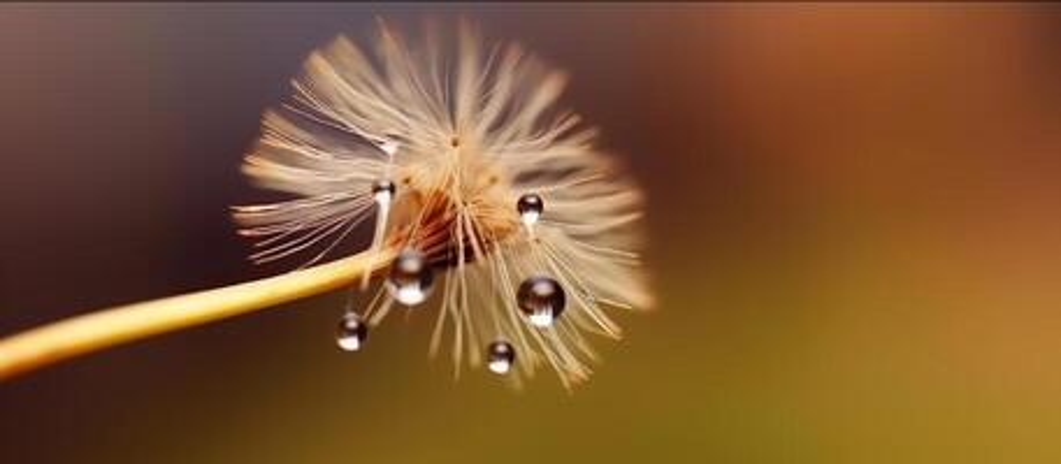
(1) Do you know how wide the white dandelion seed at pixel (458, 196) is (inches)? Answer in JSON.
Solution: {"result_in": 0.9}
(2) Tell me the distance from the viewpoint to the white dandelion seed at pixel (458, 196). Measure in inches. Answer in JSON.
Solution: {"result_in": 3.9}
